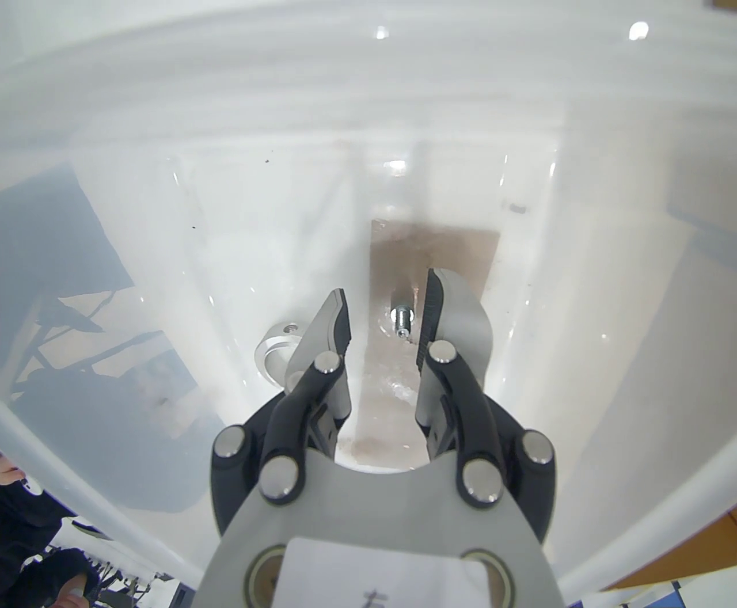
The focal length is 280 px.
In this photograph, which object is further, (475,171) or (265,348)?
(265,348)

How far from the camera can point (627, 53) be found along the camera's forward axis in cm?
9.2

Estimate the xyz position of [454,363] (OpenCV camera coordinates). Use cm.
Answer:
(2.4, 2.3, 8.7)

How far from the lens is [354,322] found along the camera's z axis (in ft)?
0.522

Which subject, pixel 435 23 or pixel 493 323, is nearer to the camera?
pixel 435 23

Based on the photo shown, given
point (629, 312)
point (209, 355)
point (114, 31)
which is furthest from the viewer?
point (209, 355)

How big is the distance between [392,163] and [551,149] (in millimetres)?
64

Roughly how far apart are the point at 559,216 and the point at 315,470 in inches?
5.41

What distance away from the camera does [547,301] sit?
148 mm

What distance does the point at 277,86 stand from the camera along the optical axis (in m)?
0.101

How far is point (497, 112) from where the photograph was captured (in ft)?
0.342

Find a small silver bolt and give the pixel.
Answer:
(400,320)

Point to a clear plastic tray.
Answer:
(577, 323)

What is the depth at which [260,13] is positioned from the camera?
0.293 ft

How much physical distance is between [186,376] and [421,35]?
0.235 meters

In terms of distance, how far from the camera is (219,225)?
0.432 feet

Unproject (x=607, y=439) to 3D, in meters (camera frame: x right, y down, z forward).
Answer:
(0.177, 0.115, 0.208)

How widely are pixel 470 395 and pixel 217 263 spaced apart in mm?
137

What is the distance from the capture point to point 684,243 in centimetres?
12.8
